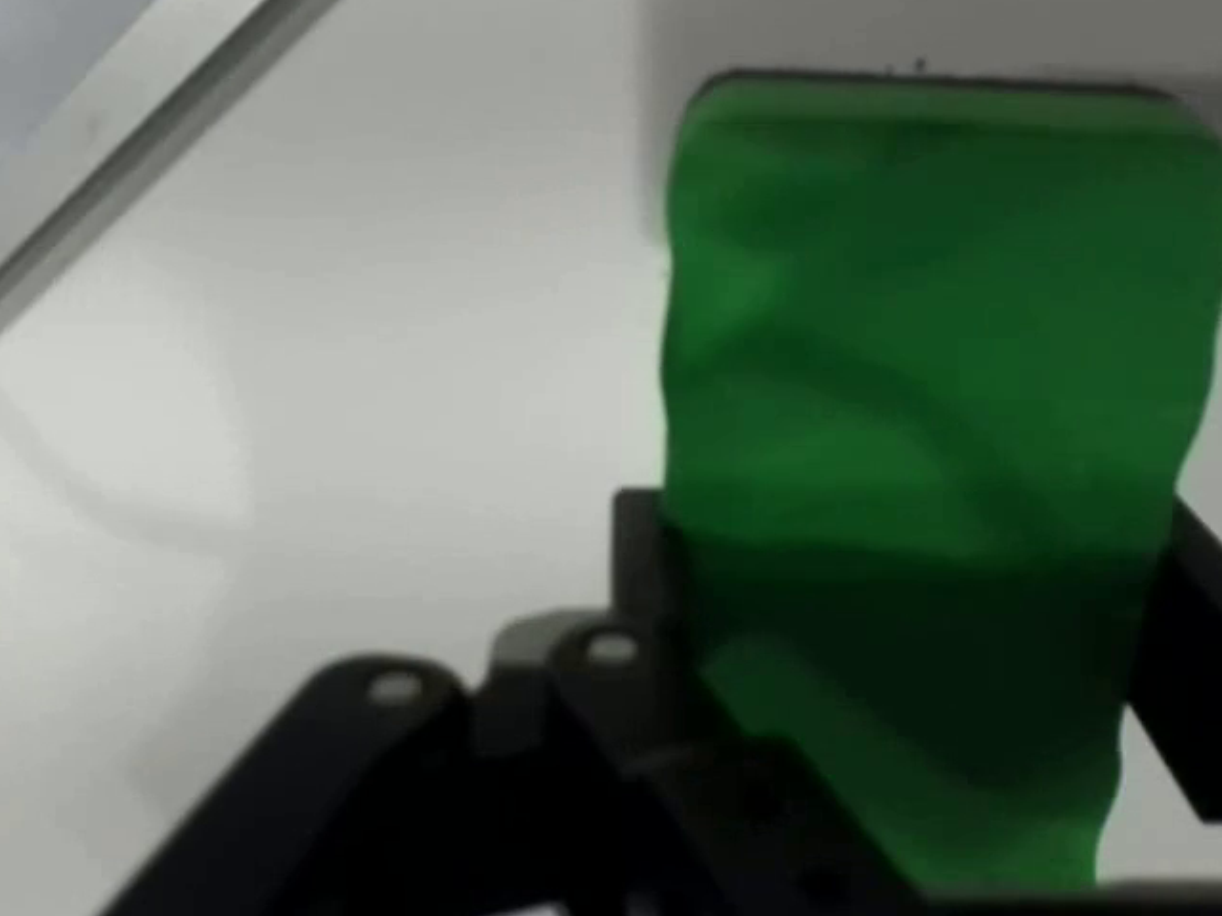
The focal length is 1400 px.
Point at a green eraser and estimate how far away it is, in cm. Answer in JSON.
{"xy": [957, 245], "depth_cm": 13.6}
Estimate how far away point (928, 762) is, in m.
0.154
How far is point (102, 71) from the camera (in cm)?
23.5
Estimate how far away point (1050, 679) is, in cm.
15.0
